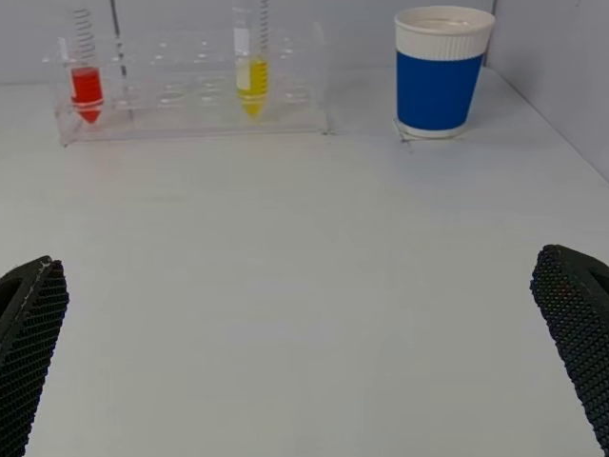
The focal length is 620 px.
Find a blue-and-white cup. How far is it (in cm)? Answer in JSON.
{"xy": [443, 32], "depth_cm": 46.4}
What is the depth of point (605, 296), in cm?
10.4
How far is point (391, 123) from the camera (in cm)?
55.7
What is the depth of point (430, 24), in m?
0.518
